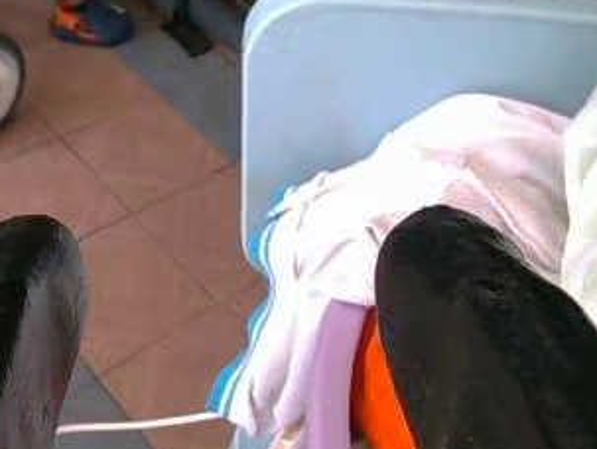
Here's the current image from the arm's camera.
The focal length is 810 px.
Between the spot at [495, 211] and the spot at [371, 127], the greater distance from the camera belongs to the spot at [371, 127].
In this photo, of the spot at [38, 280] and the spot at [365, 329], the one closer to the camera is the spot at [38, 280].
The spot at [16, 81] sits 109.4 cm from the camera.
The distance from the camera to the spot at [395, 355] is 10.7 cm.
The direct distance between the spot at [365, 329] and the spot at [38, 280] works out to 25.2 cm.
The spot at [584, 266] has a depth from the camera of 31.4 cm.
